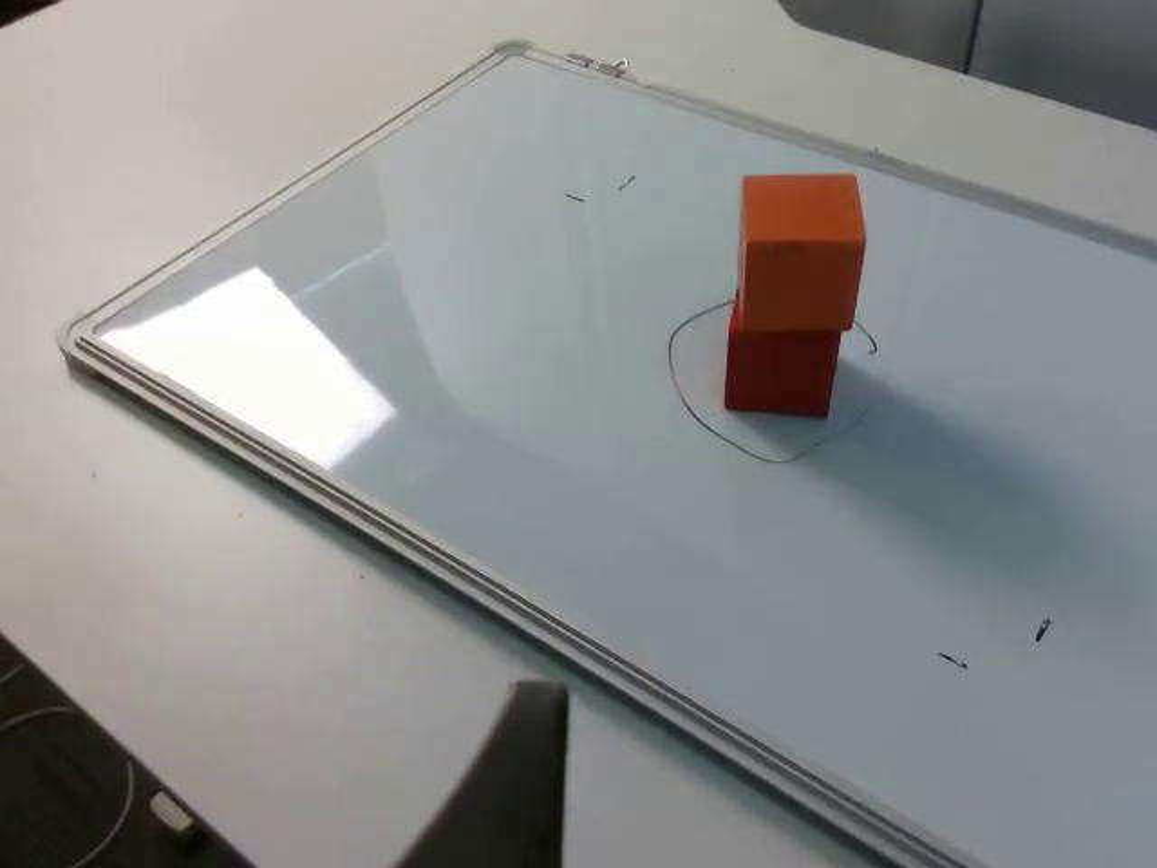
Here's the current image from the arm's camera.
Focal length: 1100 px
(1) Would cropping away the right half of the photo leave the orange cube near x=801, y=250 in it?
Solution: no
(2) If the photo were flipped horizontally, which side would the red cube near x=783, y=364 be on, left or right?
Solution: left
